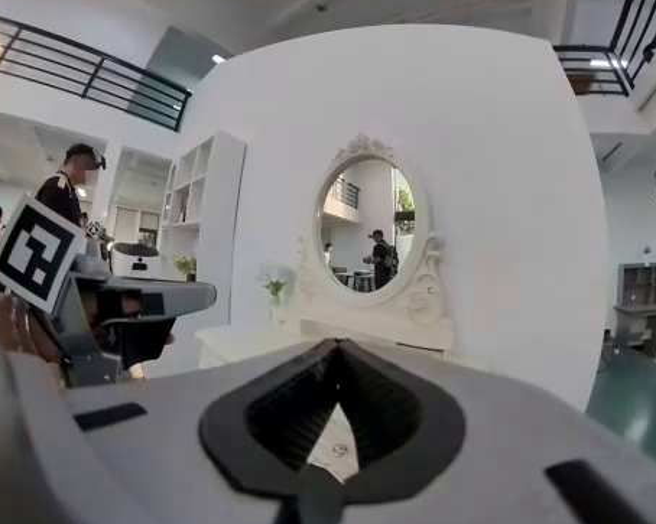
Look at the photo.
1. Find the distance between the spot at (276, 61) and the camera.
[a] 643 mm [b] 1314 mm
b
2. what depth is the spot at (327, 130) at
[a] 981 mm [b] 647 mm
a
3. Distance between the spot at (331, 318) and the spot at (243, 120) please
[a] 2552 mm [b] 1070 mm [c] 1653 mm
c
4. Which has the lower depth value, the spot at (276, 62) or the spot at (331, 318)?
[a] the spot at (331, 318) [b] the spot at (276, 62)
a
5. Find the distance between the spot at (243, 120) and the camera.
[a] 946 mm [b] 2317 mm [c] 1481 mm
c
